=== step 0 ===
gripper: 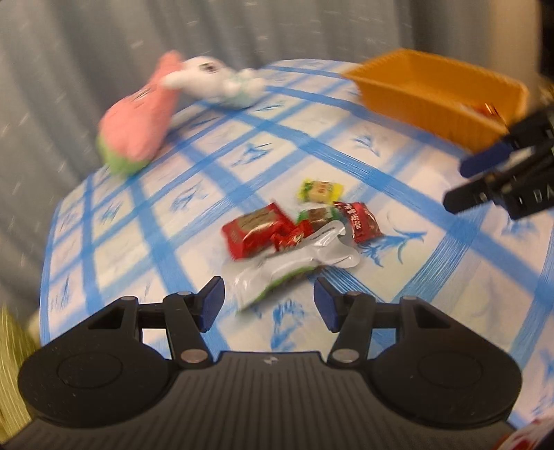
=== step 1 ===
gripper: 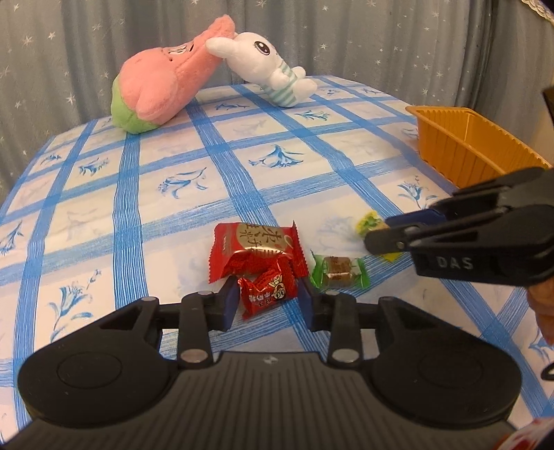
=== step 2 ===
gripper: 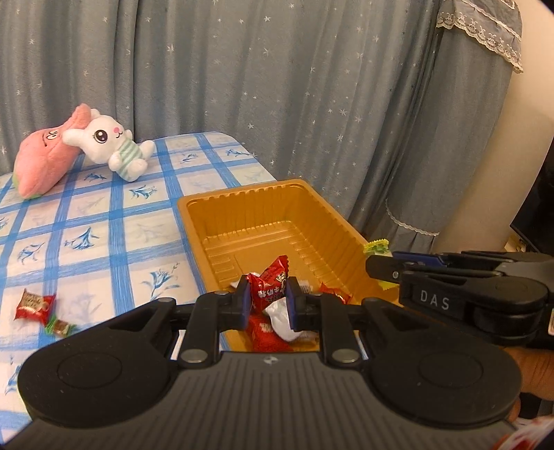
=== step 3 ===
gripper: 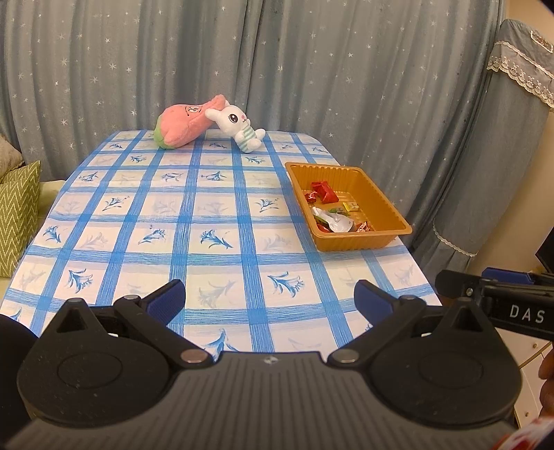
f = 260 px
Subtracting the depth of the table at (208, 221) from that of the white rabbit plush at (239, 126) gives 21.4 cm.
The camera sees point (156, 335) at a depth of 6.7 cm.
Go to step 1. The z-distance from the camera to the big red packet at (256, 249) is 16.5 cm.
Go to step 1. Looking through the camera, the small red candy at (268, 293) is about 15.4 cm away.
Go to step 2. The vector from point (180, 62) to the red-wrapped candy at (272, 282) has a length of 69.4 cm.
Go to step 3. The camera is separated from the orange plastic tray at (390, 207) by 52.0 cm.
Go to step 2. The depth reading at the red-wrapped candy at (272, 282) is 14.3 cm.
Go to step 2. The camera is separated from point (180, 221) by 40.8 cm.
